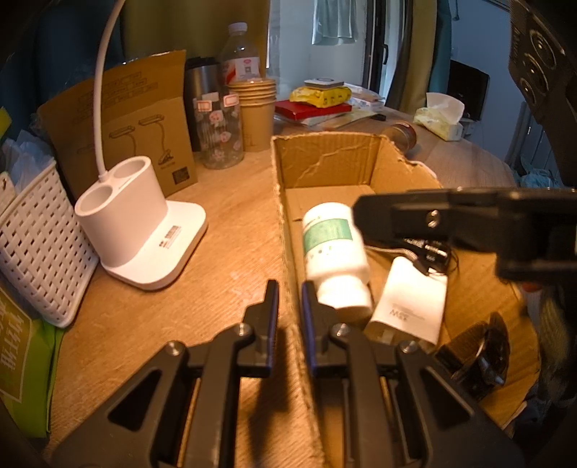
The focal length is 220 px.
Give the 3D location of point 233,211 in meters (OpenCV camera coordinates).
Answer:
(-0.055, -0.022, 0.227)

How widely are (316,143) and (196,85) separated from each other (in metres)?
0.228

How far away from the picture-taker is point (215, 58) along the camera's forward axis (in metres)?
0.279

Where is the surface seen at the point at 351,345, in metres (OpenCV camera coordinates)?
(0.023, 0.040, 0.068)

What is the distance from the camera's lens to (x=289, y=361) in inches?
4.83

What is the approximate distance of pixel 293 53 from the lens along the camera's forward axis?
5.968 feet

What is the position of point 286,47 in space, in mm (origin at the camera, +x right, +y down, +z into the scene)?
(-1, -1946, 1727)

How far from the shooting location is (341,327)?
7.8 cm

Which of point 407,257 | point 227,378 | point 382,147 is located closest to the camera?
point 227,378

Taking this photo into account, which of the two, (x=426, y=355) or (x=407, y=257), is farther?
(x=407, y=257)

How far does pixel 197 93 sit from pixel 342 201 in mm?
280

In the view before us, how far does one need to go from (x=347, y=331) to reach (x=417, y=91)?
128.5cm

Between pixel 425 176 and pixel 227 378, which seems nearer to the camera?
pixel 227 378

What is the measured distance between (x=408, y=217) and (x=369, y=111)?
0.567 meters

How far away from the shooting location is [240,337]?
0.073 metres

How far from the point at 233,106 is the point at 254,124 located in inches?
2.38

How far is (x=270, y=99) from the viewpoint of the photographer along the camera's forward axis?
11.06 inches

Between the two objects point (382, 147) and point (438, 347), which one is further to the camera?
point (382, 147)

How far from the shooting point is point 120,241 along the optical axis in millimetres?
146

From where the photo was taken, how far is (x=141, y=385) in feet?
0.150

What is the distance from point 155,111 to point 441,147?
0.546m

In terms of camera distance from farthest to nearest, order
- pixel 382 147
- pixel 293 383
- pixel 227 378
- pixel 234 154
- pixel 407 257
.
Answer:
1. pixel 234 154
2. pixel 382 147
3. pixel 407 257
4. pixel 293 383
5. pixel 227 378

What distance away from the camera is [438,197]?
6.2 centimetres
